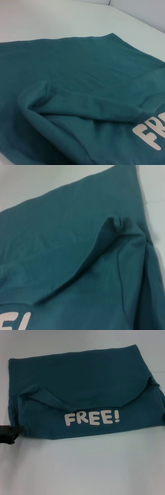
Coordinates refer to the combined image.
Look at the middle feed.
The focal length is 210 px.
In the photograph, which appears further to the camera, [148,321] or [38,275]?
[38,275]

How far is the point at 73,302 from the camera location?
26.2 centimetres

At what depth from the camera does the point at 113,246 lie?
290 millimetres

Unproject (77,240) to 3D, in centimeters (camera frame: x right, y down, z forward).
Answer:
(-0.8, -1.2, 35.1)

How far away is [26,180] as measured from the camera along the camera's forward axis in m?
0.68

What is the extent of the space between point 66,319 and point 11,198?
19.00 inches

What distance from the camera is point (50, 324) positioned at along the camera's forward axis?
0.26 meters

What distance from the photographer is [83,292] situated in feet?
0.87

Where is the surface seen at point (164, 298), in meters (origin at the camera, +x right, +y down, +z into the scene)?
(0.085, 0.053, 0.219)

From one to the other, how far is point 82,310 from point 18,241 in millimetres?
242

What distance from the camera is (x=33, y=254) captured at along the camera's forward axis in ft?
1.24

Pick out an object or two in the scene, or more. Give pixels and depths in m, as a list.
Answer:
- shirt (56,244): 0.369 m

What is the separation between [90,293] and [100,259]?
5.4cm

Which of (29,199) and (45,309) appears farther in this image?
(29,199)

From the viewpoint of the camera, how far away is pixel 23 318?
0.936 feet

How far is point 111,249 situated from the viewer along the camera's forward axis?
290 millimetres

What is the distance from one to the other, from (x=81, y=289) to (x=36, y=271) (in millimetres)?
103

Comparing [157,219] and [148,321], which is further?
[157,219]
